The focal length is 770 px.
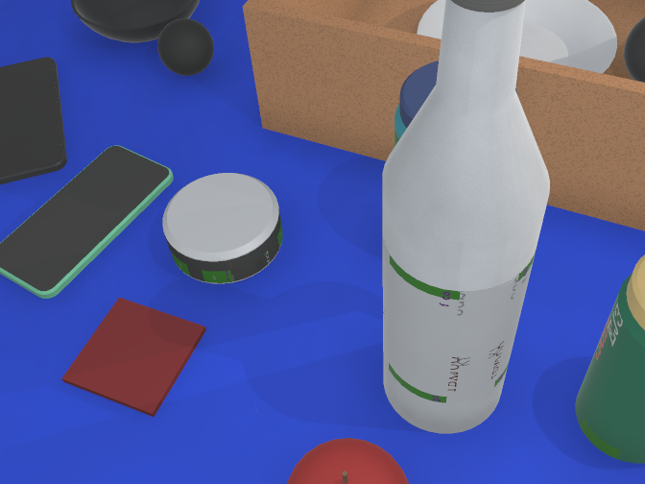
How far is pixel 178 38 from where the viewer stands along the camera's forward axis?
67.2 cm

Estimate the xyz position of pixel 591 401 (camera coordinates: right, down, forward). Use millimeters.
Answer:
(154, 91, 436)

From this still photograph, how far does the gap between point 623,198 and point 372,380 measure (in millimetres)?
225

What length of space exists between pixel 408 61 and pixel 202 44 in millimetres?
224

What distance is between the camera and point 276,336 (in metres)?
0.523

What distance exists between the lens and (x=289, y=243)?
22.64 inches

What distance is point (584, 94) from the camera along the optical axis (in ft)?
1.631

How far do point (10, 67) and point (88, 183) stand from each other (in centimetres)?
19.1

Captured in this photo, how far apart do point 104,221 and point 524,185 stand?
1.209 ft

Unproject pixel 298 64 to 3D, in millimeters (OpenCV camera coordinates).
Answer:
(-19, -136, 586)

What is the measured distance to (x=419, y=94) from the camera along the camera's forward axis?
0.455m

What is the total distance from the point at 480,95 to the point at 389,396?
243 millimetres

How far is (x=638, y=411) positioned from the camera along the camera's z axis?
1.322 feet

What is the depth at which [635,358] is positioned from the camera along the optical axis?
37.7 centimetres

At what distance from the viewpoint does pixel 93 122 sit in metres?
0.678

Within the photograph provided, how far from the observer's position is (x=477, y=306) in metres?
0.365

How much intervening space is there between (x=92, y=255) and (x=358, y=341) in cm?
21.2

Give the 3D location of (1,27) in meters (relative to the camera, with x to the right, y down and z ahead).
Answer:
(-0.327, -0.219, 0.781)
